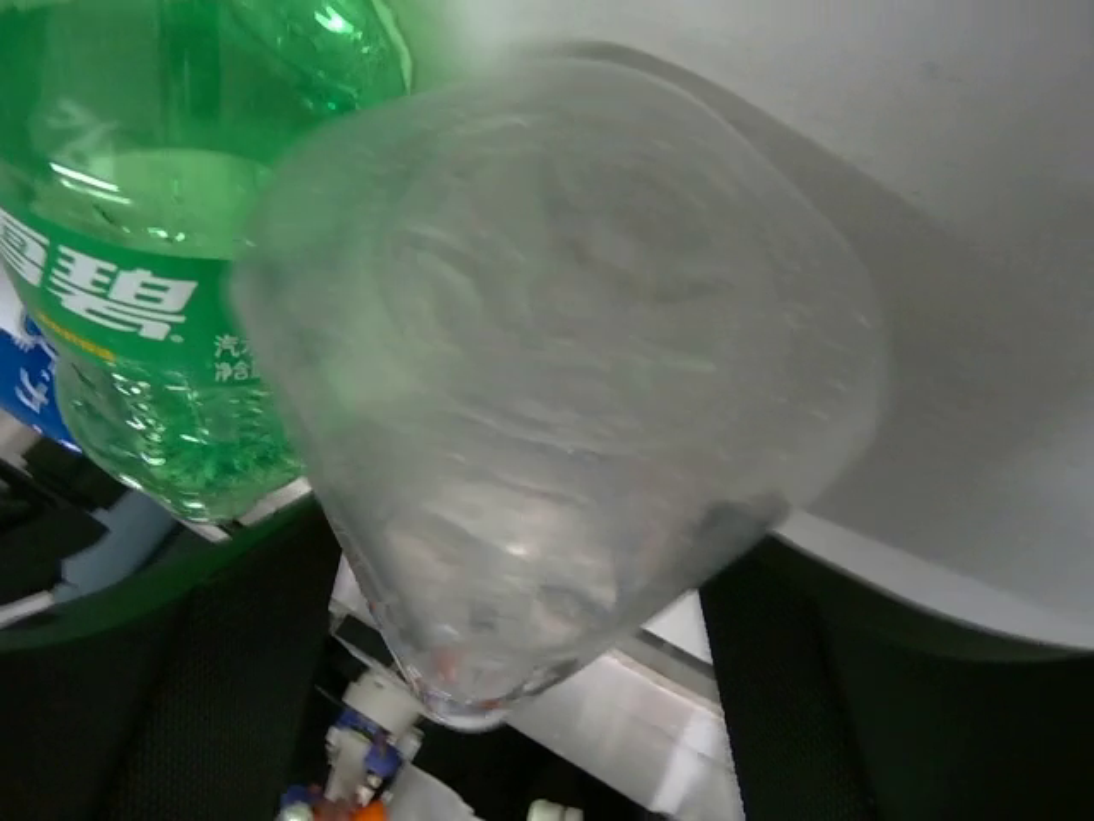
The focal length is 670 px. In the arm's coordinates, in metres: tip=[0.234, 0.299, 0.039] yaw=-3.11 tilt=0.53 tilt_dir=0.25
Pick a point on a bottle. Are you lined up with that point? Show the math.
Bottle: pixel (149, 112)
Going straight down, the gripper lands at: (573, 415)
Offset right in the image ≈ -0.048 m
Offset up in the image ≈ 0.084 m
Image right, in the arm's axes = (cos(yaw), sin(yaw)) = (cos(-3.11), sin(-3.11)) = (-1.000, -0.032)
Image up, in the arm's axes = (-sin(yaw), cos(yaw)) = (0.032, -1.000)
Move = offset right × image right + offset up × image up = -0.048 × (-1.000, -0.032) + 0.084 × (0.032, -1.000) = (0.051, -0.082) m
New position = tip + move = (0.234, 0.299) + (0.051, -0.082) = (0.285, 0.217) m
Distance to move = √(0.051² + (-0.082)²) = 0.097 m
Lined up (within 0.02 m)? 0.097 ≥ 0.02, so no
